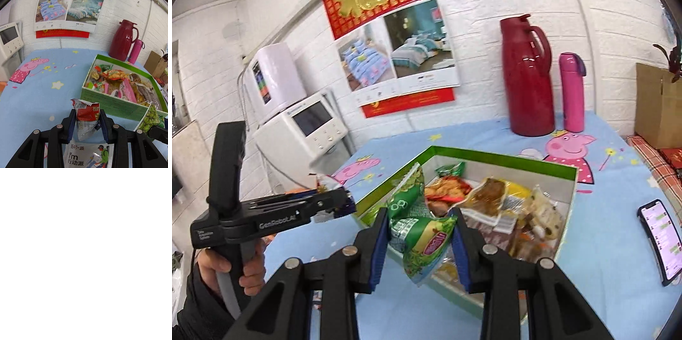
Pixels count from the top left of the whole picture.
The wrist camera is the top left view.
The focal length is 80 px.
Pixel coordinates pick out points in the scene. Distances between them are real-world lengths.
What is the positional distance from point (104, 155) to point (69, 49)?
0.554 metres

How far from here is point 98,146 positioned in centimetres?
10.6

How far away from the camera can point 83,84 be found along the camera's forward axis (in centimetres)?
15.8

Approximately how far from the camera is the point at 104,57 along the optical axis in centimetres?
30.3

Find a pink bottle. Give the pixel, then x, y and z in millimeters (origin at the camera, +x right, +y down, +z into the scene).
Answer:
(135,52), at (363, -241, 451)

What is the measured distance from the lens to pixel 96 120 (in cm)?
9.4

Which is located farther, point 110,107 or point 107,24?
point 107,24

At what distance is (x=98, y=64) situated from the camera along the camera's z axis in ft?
1.088

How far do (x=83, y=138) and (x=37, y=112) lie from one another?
0.136 meters

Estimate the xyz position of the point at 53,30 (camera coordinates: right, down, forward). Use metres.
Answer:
(-0.200, -0.346, 0.402)

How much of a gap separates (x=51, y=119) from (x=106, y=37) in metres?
0.591

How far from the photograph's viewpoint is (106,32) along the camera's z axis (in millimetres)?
465

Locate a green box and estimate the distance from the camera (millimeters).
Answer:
(114, 108), 165 millimeters

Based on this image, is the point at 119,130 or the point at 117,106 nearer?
the point at 119,130

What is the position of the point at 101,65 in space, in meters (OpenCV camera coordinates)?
(0.067, -0.072, 0.305)

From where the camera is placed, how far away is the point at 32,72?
280 millimetres

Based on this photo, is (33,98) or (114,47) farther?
(114,47)

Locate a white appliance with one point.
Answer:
[3, 42]

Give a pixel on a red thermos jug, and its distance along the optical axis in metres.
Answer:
(123, 41), 0.409 metres

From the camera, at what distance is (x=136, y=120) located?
175 mm
